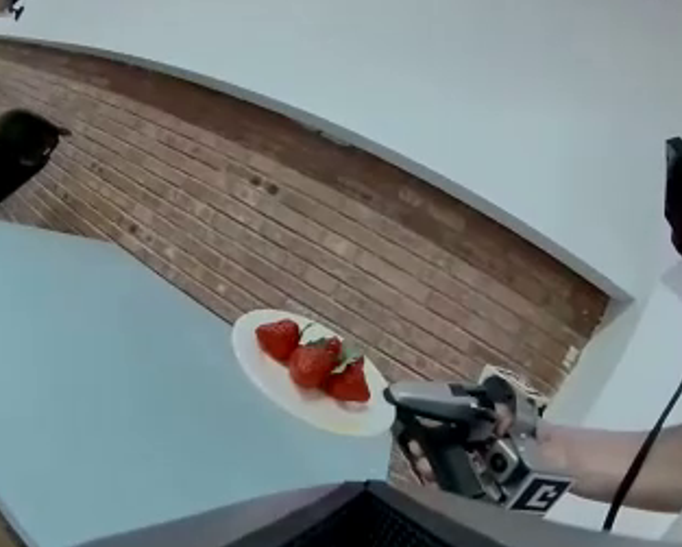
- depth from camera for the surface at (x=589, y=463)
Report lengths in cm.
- 24.7cm
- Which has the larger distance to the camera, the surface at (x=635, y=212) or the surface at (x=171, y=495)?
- The surface at (x=635, y=212)
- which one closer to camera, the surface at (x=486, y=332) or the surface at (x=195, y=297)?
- The surface at (x=486, y=332)
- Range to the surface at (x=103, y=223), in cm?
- 115.7cm
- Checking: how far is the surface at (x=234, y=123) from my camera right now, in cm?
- 108.7cm
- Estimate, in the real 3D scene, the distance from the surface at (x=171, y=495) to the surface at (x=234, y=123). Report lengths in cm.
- 110.3cm
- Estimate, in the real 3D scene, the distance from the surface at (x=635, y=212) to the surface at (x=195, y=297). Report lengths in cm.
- 130.1cm
